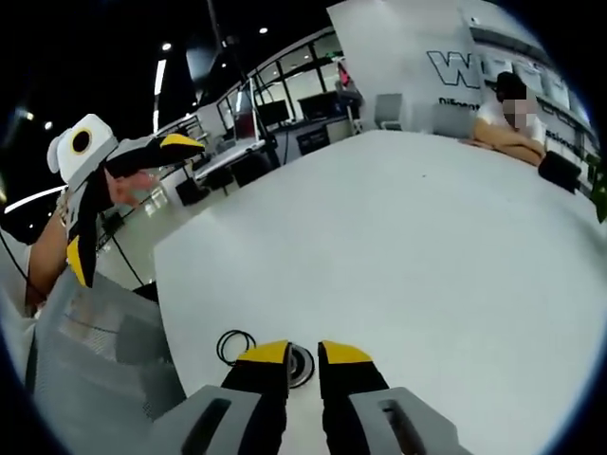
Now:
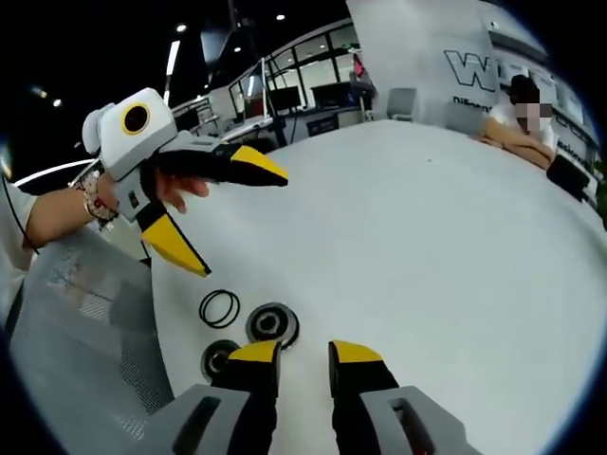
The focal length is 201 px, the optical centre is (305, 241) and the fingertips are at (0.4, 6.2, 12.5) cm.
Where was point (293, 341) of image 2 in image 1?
[309, 377]
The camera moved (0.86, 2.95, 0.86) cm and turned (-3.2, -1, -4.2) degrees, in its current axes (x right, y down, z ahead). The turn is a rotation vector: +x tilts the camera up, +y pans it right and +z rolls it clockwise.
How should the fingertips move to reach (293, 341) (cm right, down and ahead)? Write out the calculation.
Same point in image 1: (309, 377)
Lens distortion: too large to triangulate
Depth by eye ≈ 14.1 cm
Right of the camera ≈ -0.9 cm
Down from the camera ≈ 7.7 cm
Offset = (right, down, depth) − fingertips = (-0.9, 7.7, 14.1) − (0.4, 6.2, 12.5) = (-1.3, 1.5, 1.6) cm
Would closing now pinch that exact spot? no
